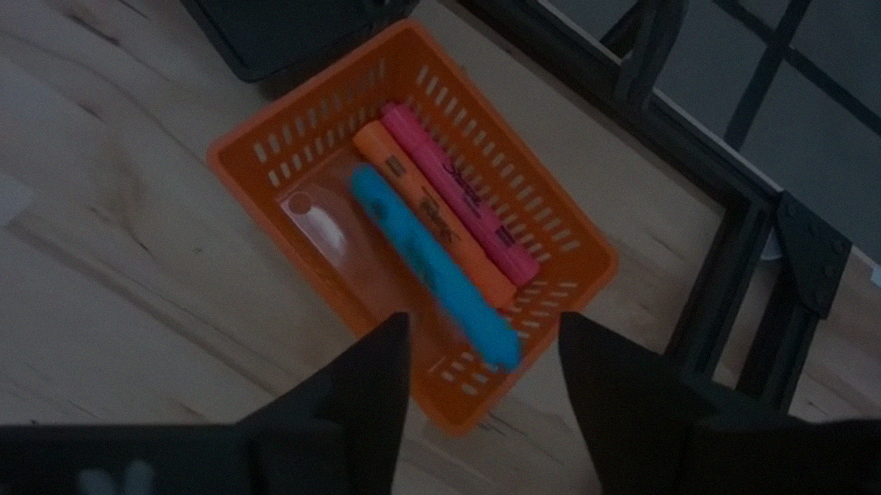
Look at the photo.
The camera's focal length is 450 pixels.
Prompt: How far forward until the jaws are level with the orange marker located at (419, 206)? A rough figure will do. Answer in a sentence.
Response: Projected onto the approach axis, the distance from the fingertips to the orange marker located at (419, 206) comes to 5 inches.

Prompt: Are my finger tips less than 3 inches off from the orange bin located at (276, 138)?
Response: Nope.

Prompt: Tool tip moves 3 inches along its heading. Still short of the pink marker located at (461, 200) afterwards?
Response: Yep.

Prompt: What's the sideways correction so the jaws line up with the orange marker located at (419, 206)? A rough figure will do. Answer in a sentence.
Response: With respect to the gripper tips, the lateral displacement of the orange marker located at (419, 206) is 1 inch left.

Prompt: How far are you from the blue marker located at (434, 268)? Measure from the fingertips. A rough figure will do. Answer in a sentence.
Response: Measured from the fingertips, the blue marker located at (434, 268) is 4 inches away.

